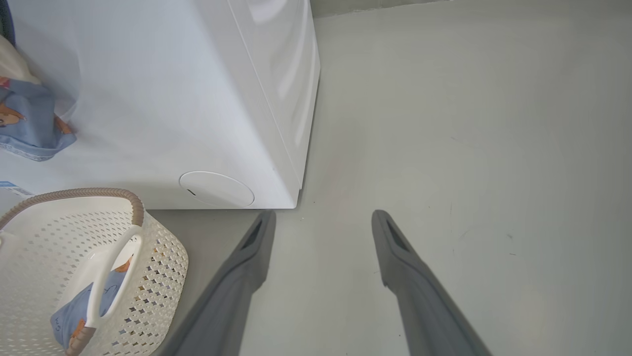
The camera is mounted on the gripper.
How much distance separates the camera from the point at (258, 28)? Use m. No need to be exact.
It's about 0.24m away.
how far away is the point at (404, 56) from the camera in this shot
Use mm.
That's 565mm.
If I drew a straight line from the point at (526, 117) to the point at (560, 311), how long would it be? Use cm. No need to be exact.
My estimate is 31cm.
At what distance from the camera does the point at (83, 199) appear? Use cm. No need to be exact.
The point at (83, 199) sits about 33cm away.
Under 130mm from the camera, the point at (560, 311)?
no
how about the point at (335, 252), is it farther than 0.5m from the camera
no
